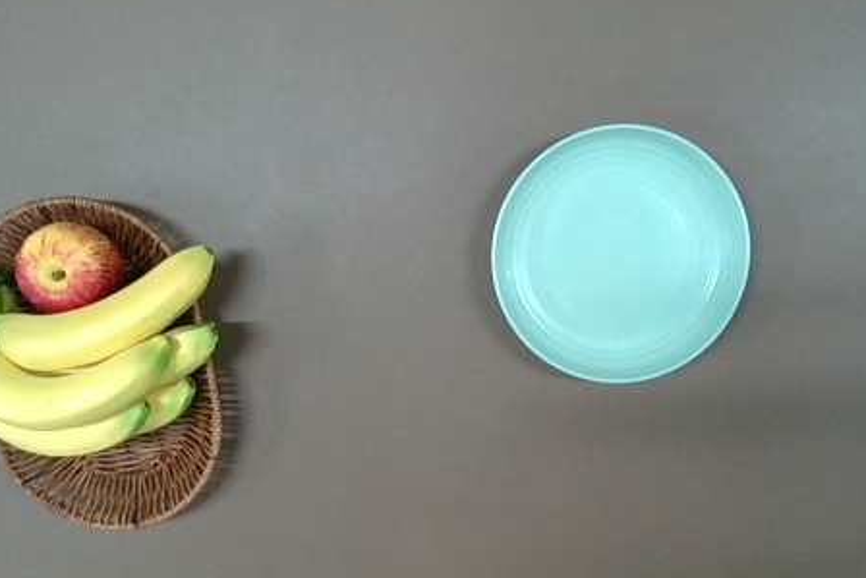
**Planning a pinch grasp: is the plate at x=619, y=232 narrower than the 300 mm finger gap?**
yes

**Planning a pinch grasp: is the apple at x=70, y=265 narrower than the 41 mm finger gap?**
no

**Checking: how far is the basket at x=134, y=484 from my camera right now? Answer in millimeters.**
651 mm

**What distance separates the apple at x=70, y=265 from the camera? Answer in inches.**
21.9 in

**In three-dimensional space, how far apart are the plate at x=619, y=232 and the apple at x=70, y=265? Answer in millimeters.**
420 mm

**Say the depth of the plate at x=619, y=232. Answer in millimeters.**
595 mm

